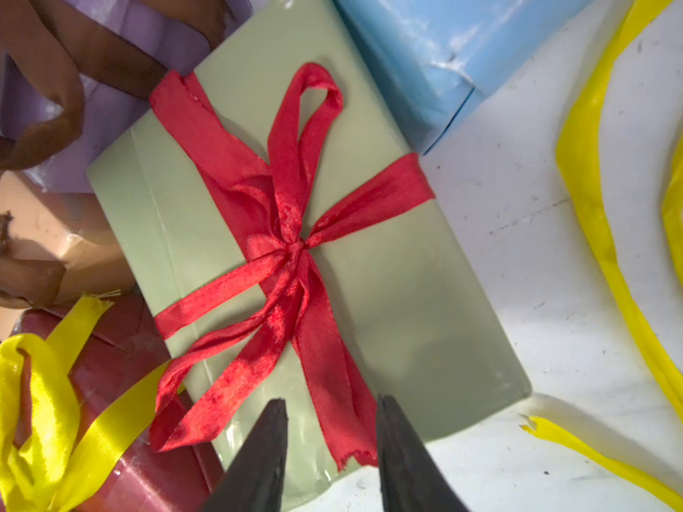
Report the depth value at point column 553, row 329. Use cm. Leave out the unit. 16.1
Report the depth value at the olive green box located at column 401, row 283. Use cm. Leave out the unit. 10.8
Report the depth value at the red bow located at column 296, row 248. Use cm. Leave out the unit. 10.8
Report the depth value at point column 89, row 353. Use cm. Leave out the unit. 14.0
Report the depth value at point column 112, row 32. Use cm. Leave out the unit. 11.3
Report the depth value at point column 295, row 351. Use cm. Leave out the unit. 11.5
